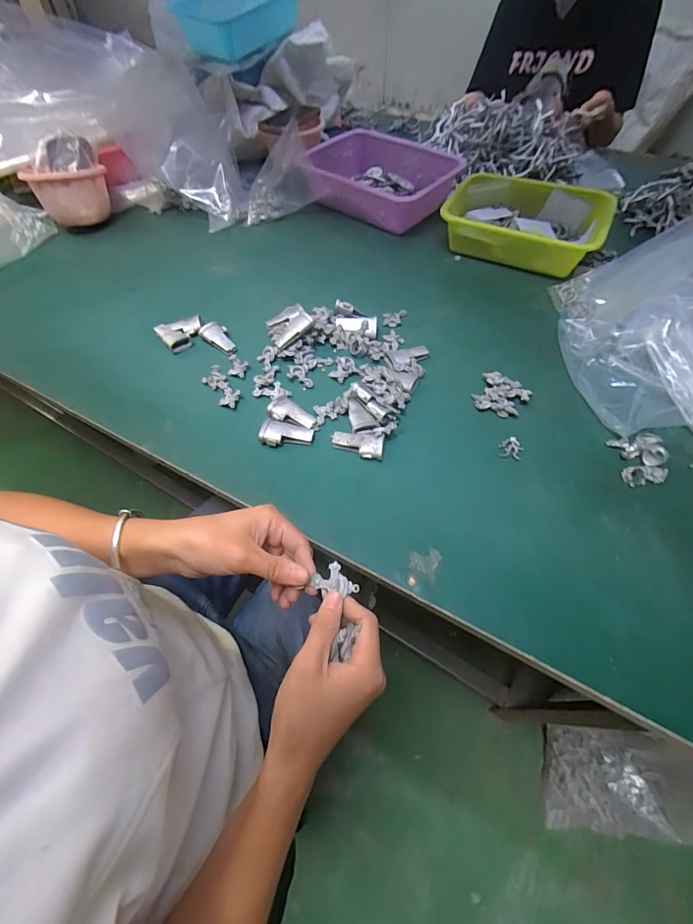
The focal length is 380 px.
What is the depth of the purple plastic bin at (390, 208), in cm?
80.9
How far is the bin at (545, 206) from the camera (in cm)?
68.1
